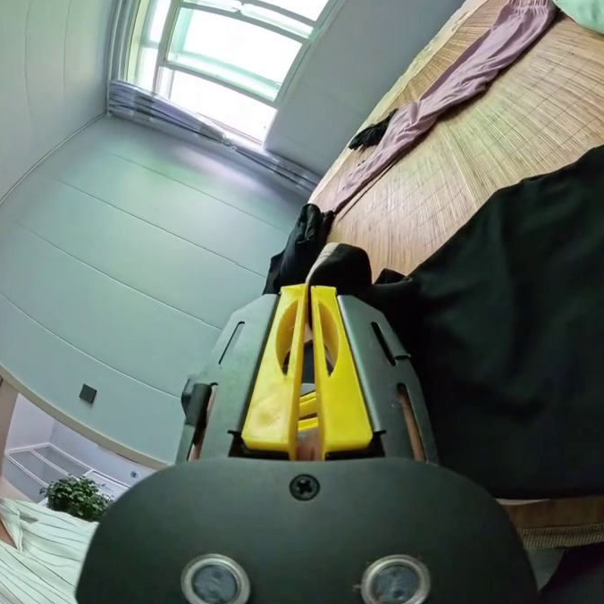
I want to know how far the surface at (245, 174) is from the camera. Report lengths in m. Use a full sentence. The surface at (245, 174) has a depth from the camera of 2.71 m.
i need the depth for the surface at (432, 142)
Report lengths in m. Use a full sentence. The depth of the surface at (432, 142) is 0.52 m.
Does the surface at (310, 165) fall at a range of less than 1.3 m from the camera? Reply YES or NO. NO
Going by depth from the camera, is the surface at (443, 173) the nearer one relative to the surface at (159, 175)? Reply YES or NO. YES
Which of these is closer to the viewer: the surface at (193, 326) or the surface at (188, 138)? Use a full sentence. Of the surface at (188, 138) and the surface at (193, 326), the one nearer the lens is the surface at (193, 326).
